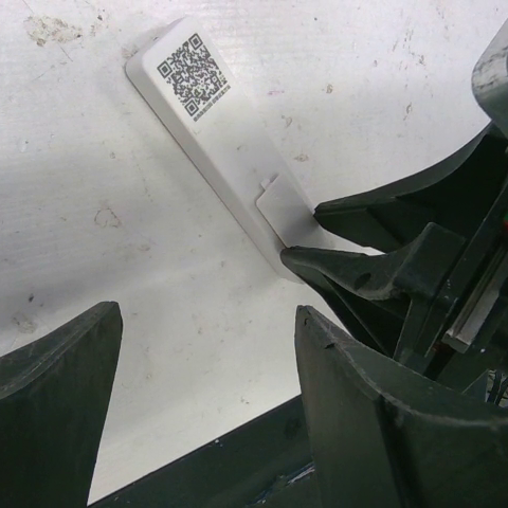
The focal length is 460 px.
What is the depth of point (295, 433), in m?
0.316
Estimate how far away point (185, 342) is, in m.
0.251
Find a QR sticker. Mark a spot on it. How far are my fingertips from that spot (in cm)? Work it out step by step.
Where the fingertips would meet: at (207, 311), depth ≈ 14.9 cm
QR sticker: at (189, 69), depth ≈ 19.8 cm
Ahead = object depth - fingertip depth = 19.8 - 14.9 = 4.9 cm
Right of the fingertips ≈ -0.9 cm
Down from the fingertips ≈ -9.9 cm
Distance = √(ahead² + right² + down²) = √(4.9² + (-0.9)² + (-9.9)²) = 11.1 cm
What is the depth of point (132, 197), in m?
0.217
